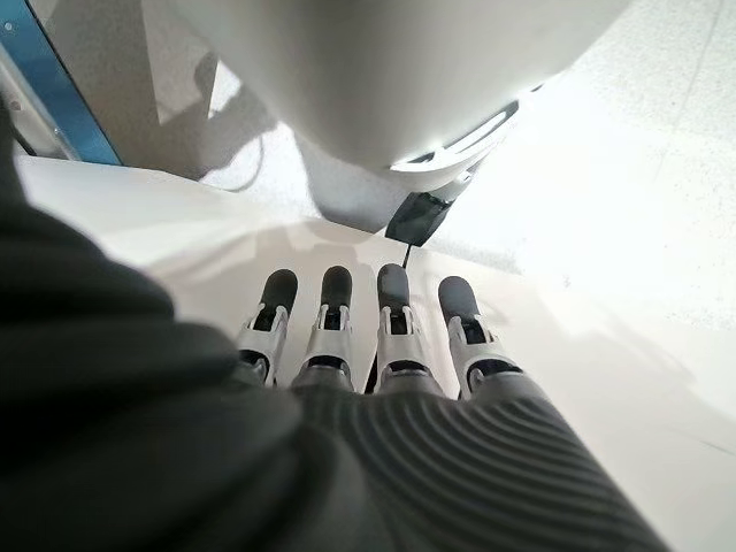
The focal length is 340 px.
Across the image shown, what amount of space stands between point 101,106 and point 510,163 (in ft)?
2.243

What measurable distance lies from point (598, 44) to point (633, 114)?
103mm

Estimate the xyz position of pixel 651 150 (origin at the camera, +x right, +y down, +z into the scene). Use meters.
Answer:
(0.415, -0.174, 0.451)

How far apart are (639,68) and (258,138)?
1.754 feet

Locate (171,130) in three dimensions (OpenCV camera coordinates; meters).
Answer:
(-0.280, -0.251, 0.570)

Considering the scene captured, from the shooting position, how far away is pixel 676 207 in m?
0.454

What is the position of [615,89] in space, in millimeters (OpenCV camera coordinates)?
(366, -254, 449)

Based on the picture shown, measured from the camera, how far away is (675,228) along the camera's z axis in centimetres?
45.8

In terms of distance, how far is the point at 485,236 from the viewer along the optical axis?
0.510 metres

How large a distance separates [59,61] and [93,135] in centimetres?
7.6

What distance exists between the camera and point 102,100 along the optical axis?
59.3 cm

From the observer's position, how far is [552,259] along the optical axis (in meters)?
0.497

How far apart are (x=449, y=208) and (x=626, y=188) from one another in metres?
0.234

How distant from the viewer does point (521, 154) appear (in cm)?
48.5

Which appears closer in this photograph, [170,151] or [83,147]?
[83,147]

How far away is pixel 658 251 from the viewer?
466 millimetres

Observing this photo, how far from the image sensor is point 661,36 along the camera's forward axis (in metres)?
0.425

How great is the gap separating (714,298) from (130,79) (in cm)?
94.8

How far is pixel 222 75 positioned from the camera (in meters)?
0.540

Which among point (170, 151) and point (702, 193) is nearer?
point (702, 193)
